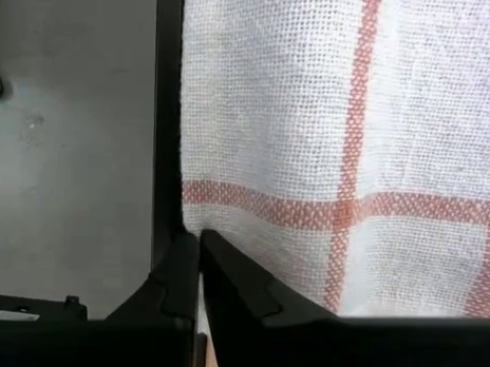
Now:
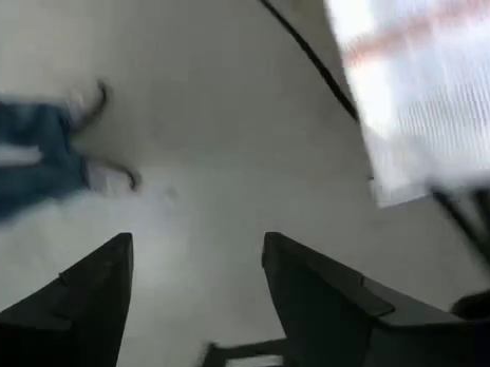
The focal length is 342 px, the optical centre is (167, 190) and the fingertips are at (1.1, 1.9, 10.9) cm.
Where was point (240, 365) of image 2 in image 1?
[0, 315]
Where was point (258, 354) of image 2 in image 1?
[22, 309]
